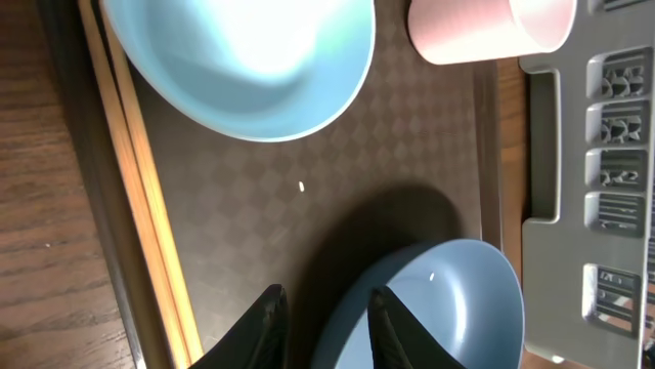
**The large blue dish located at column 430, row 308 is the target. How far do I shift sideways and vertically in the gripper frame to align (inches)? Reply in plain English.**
The sideways and vertical offset from the gripper's axis to the large blue dish located at column 430, row 308 is 3.4 inches to the right and 5.8 inches down.

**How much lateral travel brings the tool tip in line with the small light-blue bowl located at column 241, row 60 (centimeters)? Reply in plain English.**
The horizontal offset in the image from the tool tip to the small light-blue bowl located at column 241, row 60 is 4.9 centimeters to the left.

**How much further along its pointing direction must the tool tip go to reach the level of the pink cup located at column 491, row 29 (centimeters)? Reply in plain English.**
The approach depth from the fingertips to the pink cup located at column 491, row 29 is about 14.3 centimeters.

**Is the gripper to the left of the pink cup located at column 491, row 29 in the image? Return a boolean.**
True

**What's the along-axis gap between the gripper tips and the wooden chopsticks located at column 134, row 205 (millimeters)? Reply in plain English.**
Counting only the direction the gripper points, the wooden chopsticks located at column 134, row 205 is ahead of the jaw tips by 70 millimeters.

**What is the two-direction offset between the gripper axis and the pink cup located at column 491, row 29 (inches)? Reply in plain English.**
Aligning the claw with the pink cup located at column 491, row 29 in gripper coordinates takes 3.7 inches to the right and 2.7 inches up.

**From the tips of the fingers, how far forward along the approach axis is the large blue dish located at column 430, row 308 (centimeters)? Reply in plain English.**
Along the gripper's pointing direction, the large blue dish located at column 430, row 308 lies ahead of the fingertips by 13.8 centimeters.

